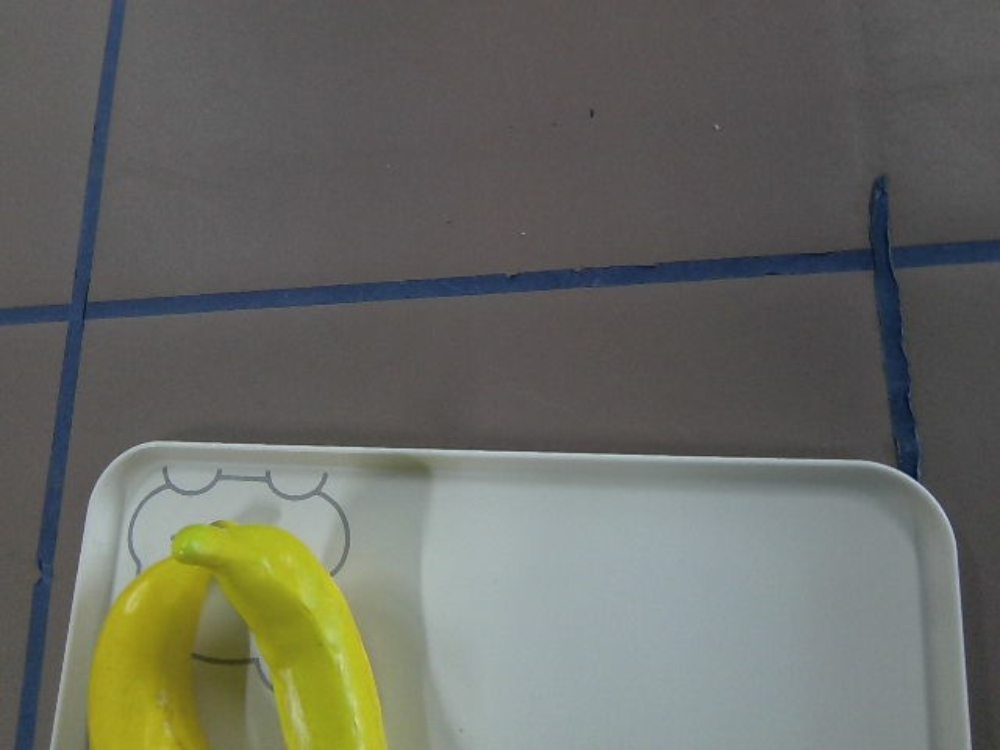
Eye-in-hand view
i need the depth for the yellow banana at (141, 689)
That's 302 millimetres.
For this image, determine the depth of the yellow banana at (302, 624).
Close to 289 millimetres.
